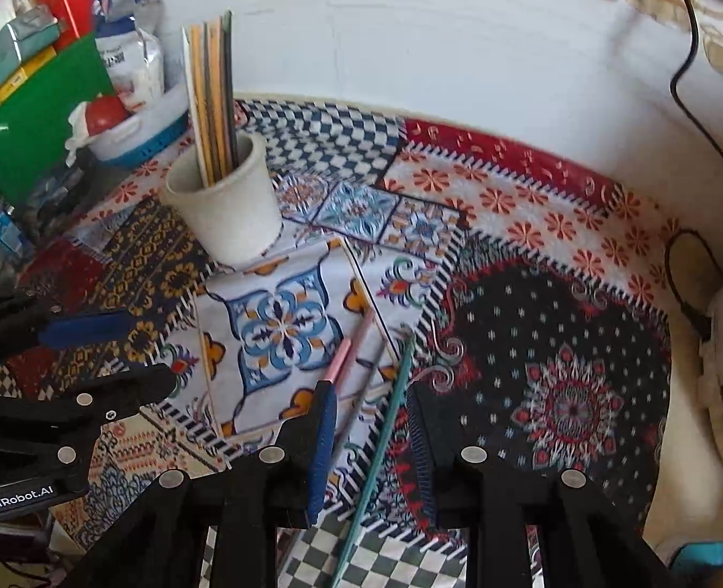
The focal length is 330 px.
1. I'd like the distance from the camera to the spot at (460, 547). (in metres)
0.170 metres
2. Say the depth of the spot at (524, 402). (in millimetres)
219 millimetres
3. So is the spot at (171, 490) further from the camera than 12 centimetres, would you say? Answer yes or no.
No
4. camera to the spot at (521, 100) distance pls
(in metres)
0.263 metres
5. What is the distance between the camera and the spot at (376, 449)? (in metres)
0.207 metres
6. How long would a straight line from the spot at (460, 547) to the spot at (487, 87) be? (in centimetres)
39.7 centimetres
